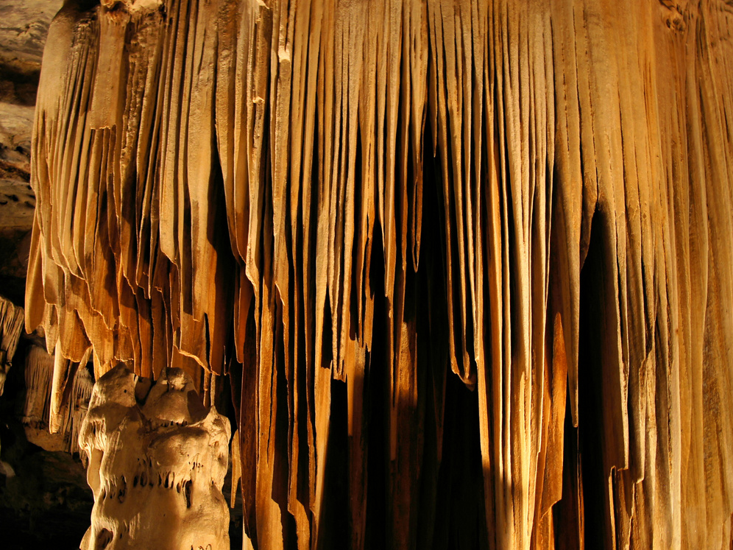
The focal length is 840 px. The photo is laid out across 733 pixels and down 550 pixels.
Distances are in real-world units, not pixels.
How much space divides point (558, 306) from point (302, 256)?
3.26ft

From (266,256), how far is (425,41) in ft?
3.36

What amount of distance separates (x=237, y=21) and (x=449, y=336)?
5.08 ft

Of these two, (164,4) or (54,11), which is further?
(54,11)

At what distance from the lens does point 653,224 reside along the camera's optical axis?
319 cm

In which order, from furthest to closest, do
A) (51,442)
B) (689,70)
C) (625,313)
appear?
(51,442)
(689,70)
(625,313)

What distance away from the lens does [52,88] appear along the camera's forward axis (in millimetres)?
3627

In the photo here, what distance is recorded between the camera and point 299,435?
3523 millimetres

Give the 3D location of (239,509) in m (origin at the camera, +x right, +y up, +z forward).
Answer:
(-1.01, -1.87, 6.69)

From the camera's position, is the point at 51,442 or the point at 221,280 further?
the point at 51,442

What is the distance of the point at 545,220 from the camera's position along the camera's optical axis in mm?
3082

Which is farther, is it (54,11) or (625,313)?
(54,11)

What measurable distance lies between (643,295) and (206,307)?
172 cm

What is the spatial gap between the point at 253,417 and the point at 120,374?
761mm

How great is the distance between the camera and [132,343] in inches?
154

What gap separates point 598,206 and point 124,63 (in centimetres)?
205

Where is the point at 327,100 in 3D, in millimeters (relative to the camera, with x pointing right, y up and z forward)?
(-150, 673, 3235)

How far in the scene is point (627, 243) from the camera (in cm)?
314

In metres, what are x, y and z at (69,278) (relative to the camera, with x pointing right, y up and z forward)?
(-1.31, -0.02, 3.67)

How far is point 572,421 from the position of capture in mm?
3087

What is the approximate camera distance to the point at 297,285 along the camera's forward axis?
3.27 metres

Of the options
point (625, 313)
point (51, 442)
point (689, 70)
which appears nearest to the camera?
point (625, 313)

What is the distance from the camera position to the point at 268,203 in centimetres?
328
